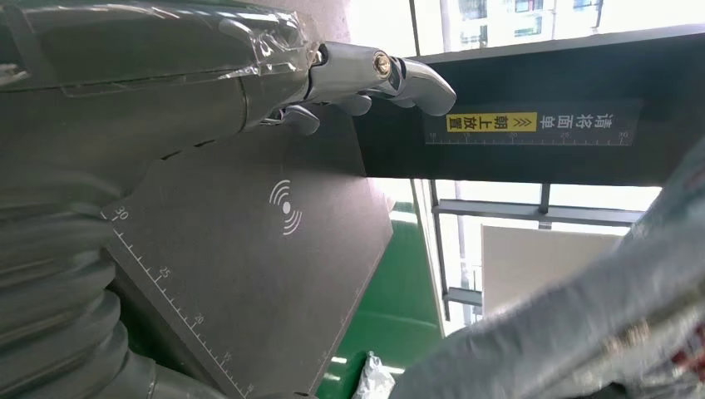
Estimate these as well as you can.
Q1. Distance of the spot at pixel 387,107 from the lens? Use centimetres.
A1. 44.7 centimeters

